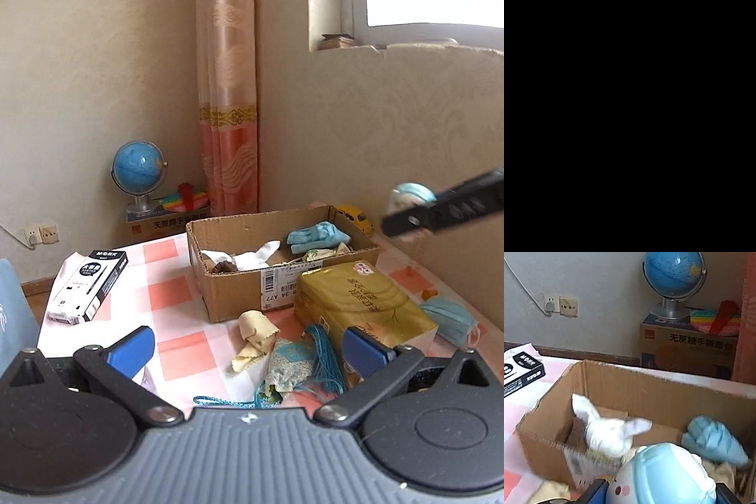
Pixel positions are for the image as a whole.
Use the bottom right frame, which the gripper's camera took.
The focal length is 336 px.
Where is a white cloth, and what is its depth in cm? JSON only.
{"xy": [607, 433], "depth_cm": 35.0}
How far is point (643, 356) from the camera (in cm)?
116.7
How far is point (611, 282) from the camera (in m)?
1.268
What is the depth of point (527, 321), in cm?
147.2
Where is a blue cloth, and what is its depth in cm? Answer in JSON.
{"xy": [715, 442], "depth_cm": 30.4}
